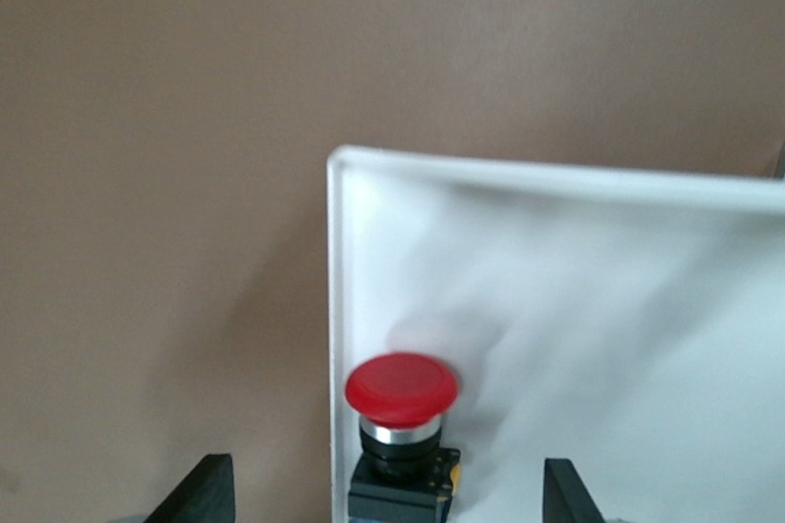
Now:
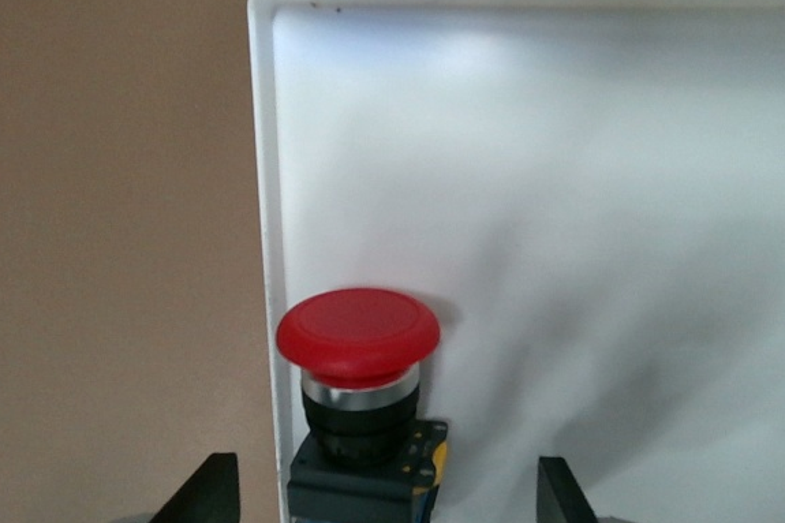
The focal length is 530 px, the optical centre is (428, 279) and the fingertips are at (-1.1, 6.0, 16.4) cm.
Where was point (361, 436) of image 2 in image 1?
[402, 461]
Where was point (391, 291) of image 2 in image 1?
[425, 358]
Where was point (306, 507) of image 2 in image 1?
[360, 510]
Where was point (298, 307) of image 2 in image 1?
[359, 369]
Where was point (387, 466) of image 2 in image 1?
[418, 482]
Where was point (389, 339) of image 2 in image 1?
[423, 395]
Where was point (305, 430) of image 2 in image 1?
[358, 455]
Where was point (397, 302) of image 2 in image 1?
[429, 367]
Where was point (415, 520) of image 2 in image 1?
[437, 520]
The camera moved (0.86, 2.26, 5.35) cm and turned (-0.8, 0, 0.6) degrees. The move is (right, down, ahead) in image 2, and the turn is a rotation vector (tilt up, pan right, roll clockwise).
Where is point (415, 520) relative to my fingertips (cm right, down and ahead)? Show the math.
In image 1: (437, 520)
Lens distortion: small
Without the rotation = (437, 520) rotated by (0.8, 0, -0.6) degrees = (439, 511)
Parallax in x = 439 - 415 = 24 px
Pixels from centre = 439 - 428 = 11 px
Depth = (focal length × move right - pixels from centre × move ahead) / parallax = (530 × 0.86 - 11 × 5.35) / 24 = (455.8 - 58.85) / 24 = 396.95 / 24 = 16.5 cm
Right of the camera = (x - centre x) × depth / focal length = (415 - 428) × 16.5 / 530 = -0.4 cm
Down from the camera = (y - centre y) × depth / focal length = (520 - 279) × 16.5 / 530 = 7.5 cm
From the fingertips = (right, down, depth) - fingertips = (-0.4, 7.5, 16.5) - (-1.1, 6.0, 16.4) = (0.7, 1.5, 0.1) cm
Would the fingertips close on that exact spot? maybe
